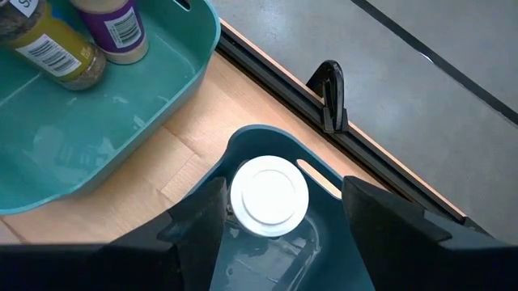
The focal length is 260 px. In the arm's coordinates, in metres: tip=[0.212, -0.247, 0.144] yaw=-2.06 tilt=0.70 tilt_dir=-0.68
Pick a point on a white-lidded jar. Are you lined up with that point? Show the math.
White-lidded jar: pixel (269, 188)
Going straight down, the gripper lands at: (265, 200)
Gap right in the image ≈ 0.002 m
Gap up in the image ≈ 0.007 m
Image right, in the arm's axes = (cos(yaw), sin(yaw)) = (cos(-2.06), sin(-2.06)) = (-0.470, -0.883)
Image up, in the arm's axes = (-sin(yaw), cos(yaw)) = (0.883, -0.470)
Move = gap right × image right + gap up × image up = 0.002 × (-0.470, -0.883) + 0.007 × (0.883, -0.470) = (0.005, -0.005) m
Target = tip + move = (0.212, -0.247) + (0.005, -0.005) = (0.217, -0.252) m
Distance to move = √(0.005² + (-0.005)²) = 0.007 m
Lined up (within 0.02 m)? 0.007 < 0.02, so yes
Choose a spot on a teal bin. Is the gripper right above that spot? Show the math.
Teal bin: pixel (73, 132)
Going straight down, the gripper lands at: (265, 200)
Gap right in the image ≈ -0.160 m
Gap up in the image ≈ 0.069 m
Image right, in the arm's axes = (cos(yaw), sin(yaw)) = (cos(-2.06), sin(-2.06)) = (-0.470, -0.883)
Image up, in the arm's axes = (-sin(yaw), cos(yaw)) = (0.883, -0.470)
Move = gap right × image right + gap up × image up = -0.160 × (-0.470, -0.883) + 0.069 × (0.883, -0.470) = (0.136, 0.109) m
Target = tip + move = (0.212, -0.247) + (0.136, 0.109) = (0.348, -0.138) m
Distance to move = √(0.136² + 0.109²) = 0.174 m
Lined up (within 0.02 m)? 0.174 ≥ 0.02, so no
